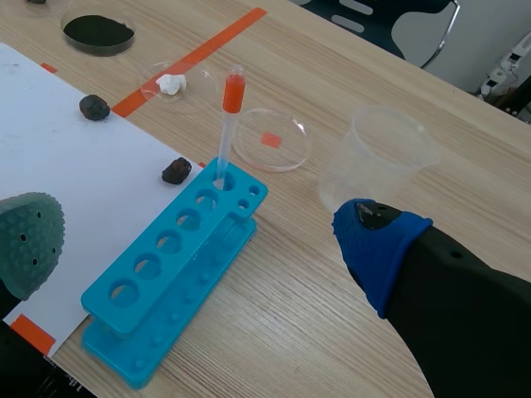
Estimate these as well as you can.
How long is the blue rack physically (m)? Looks like 0.169 meters.
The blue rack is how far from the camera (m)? 0.225 meters or so.
